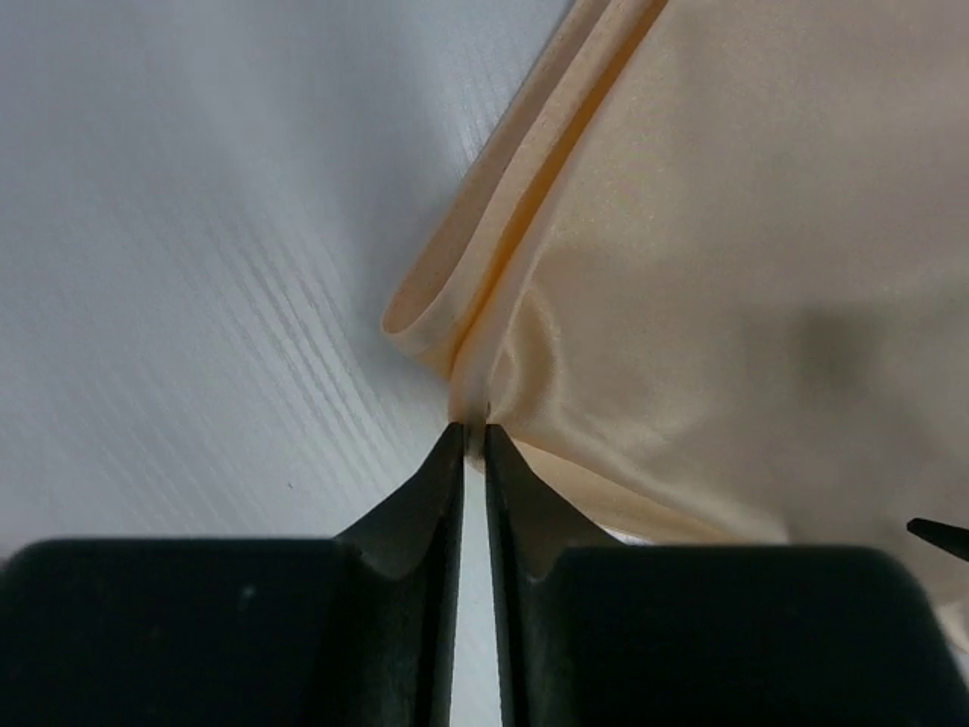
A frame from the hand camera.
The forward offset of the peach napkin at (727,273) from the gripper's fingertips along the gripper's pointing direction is 4 centimetres.
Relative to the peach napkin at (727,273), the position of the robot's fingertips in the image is lower.
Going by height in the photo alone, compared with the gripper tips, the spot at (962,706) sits lower.
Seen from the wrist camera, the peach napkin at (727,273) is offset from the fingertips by 7 centimetres to the right.
